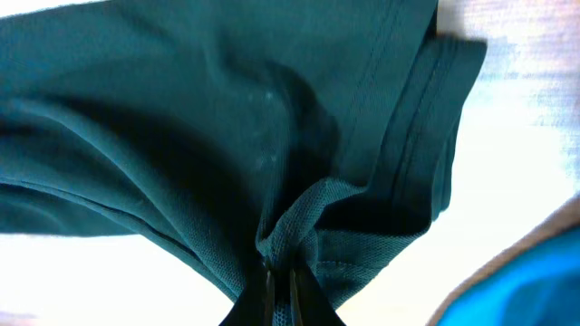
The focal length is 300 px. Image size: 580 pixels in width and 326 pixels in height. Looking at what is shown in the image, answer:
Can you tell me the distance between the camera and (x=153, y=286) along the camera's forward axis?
0.300 meters

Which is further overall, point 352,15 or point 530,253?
point 530,253

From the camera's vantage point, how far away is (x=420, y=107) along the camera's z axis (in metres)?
0.161

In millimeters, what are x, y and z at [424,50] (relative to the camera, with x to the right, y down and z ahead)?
(71, -57, 150)

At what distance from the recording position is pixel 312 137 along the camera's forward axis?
181 millimetres

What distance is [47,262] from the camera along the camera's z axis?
30.8 cm

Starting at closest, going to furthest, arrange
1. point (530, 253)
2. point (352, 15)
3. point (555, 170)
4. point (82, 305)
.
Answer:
point (352, 15) < point (555, 170) < point (530, 253) < point (82, 305)

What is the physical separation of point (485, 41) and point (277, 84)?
110 millimetres

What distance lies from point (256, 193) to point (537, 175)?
0.178 metres

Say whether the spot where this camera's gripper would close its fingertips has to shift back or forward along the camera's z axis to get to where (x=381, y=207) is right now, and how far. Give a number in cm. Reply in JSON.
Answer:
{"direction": "forward", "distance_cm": 9.0}

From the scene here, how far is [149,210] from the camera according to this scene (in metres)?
0.216

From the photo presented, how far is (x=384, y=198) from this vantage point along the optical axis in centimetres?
18.3

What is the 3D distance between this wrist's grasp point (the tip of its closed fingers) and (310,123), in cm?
10.3

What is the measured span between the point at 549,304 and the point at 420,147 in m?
0.174

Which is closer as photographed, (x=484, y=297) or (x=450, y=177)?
(x=450, y=177)

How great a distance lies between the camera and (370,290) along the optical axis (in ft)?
0.831

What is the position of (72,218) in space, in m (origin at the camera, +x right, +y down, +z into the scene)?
(-0.183, 0.049, 0.249)

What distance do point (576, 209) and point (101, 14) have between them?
310 mm

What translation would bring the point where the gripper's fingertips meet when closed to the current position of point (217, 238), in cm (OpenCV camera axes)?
(-4.7, 1.6, 10.2)

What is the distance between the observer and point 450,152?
176 millimetres

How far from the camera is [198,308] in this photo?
1.009ft

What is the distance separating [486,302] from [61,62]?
1.148ft

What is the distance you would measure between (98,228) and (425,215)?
0.261 m

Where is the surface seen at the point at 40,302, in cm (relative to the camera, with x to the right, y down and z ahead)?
(-30.1, 17.1, 35.6)

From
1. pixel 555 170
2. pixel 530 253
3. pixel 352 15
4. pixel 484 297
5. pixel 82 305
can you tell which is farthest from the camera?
pixel 82 305

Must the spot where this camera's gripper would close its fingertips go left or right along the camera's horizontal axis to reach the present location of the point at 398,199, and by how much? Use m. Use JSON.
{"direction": "right", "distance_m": 0.069}
